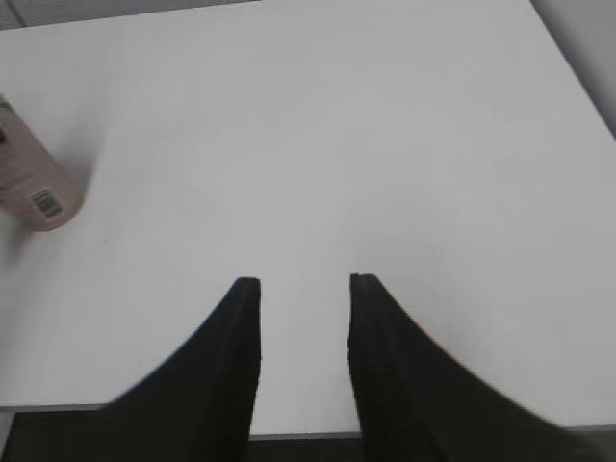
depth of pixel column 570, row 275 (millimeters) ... 387
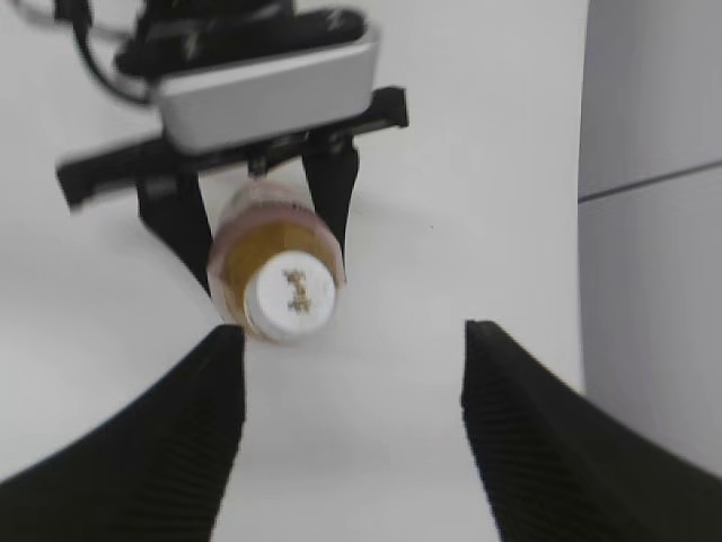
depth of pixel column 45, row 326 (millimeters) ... 349
